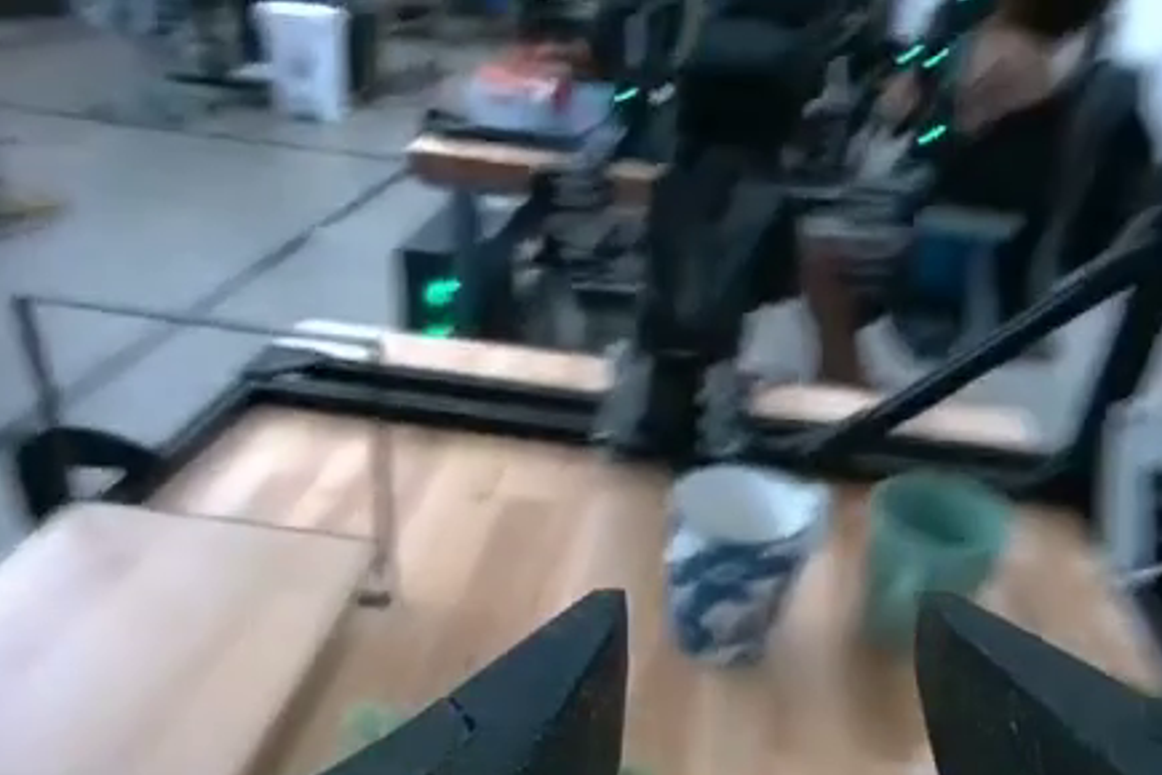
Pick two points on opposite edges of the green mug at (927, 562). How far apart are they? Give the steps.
Actual size ≈ 7.7 cm
Edges: (867, 559), (993, 567)
Size in the image = √((993 − 867)² + (567 − 559)²) = 126 px
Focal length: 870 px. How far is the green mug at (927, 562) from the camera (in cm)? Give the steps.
Distance = focal length × actual size / size in the image = 870 × 7.7 / 126 = 53.2 cm
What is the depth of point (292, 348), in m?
0.845
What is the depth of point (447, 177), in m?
1.897
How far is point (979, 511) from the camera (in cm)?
57.1
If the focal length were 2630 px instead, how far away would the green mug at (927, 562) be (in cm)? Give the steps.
Distance = focal length × actual size / size in the image = 2630 × 7.7 / 126 = 160.7 cm
